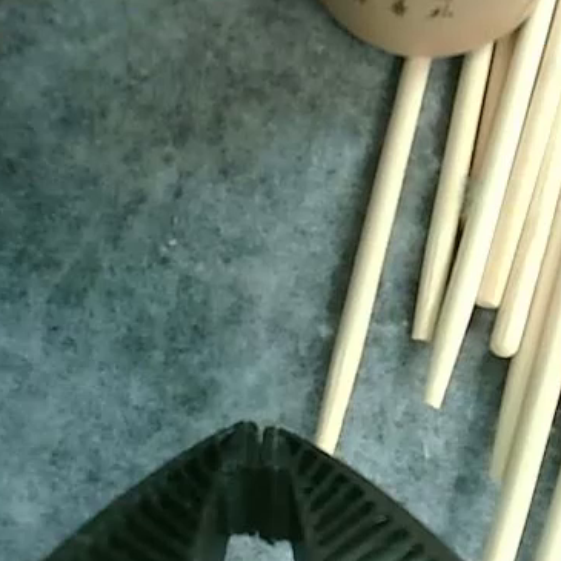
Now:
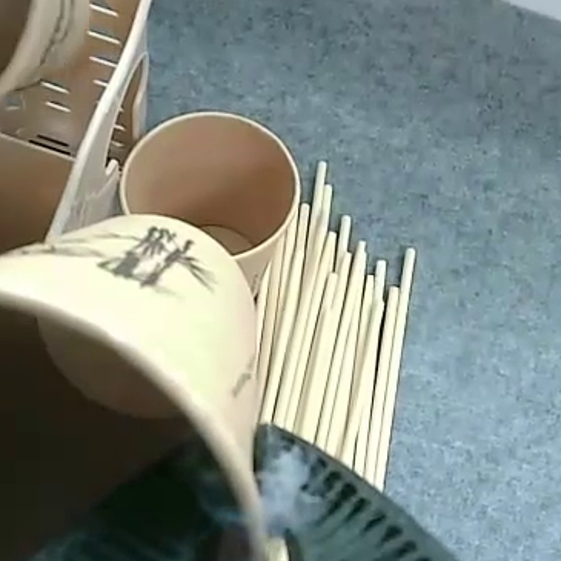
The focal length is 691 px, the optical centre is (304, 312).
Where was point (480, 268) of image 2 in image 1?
out of view
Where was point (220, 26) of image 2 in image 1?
out of view
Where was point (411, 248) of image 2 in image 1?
out of view
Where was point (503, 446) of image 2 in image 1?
out of view
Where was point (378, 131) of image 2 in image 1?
out of view
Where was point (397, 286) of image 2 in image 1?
out of view
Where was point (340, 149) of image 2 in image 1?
out of view
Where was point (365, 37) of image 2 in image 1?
out of view
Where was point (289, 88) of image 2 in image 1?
out of view
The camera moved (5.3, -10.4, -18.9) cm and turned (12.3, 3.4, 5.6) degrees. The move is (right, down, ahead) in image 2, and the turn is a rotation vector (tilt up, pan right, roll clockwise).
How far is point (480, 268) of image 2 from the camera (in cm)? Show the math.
In image 1: out of view, so can't triangulate
Depth by eye: about 40.6 cm
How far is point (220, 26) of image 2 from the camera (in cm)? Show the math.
In image 1: out of view, so can't triangulate
Depth by eye: about 42.5 cm
